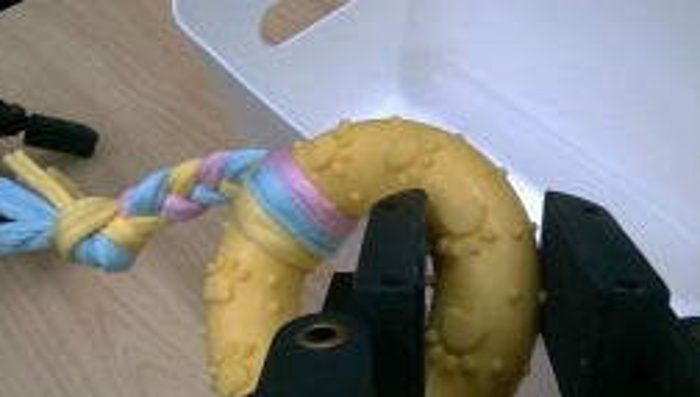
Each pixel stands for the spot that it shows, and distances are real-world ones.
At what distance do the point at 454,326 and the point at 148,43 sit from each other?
0.470 m

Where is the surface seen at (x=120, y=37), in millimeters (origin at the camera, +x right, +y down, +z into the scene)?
(-179, -128, 516)

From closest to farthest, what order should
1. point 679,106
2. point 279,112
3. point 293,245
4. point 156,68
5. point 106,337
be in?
point 293,245
point 279,112
point 679,106
point 106,337
point 156,68

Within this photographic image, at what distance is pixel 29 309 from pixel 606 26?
360mm

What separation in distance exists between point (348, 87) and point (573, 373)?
12.99 inches

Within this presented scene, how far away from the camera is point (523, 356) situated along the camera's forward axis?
9.2cm

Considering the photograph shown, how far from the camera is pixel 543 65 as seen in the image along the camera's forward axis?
0.354m

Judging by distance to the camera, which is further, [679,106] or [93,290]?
[93,290]

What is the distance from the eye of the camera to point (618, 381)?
0.239 feet

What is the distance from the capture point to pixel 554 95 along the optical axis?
361 mm

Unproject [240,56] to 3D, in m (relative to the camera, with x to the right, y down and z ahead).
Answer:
(-0.055, -0.073, 0.326)

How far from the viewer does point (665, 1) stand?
0.268 meters

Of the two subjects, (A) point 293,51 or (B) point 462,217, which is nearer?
(B) point 462,217

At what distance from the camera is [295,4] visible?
1.676ft

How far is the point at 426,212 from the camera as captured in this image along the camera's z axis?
0.320 feet

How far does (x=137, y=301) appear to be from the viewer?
365mm

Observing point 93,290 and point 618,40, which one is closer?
point 618,40

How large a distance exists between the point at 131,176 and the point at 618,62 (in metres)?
0.313

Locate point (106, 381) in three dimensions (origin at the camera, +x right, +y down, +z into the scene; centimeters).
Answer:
(-12.7, 9.8, 33.7)

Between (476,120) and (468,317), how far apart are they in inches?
12.57

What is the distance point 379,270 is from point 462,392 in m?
0.028

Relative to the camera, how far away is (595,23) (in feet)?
1.009

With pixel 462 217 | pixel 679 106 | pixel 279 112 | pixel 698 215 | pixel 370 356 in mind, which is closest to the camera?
pixel 370 356
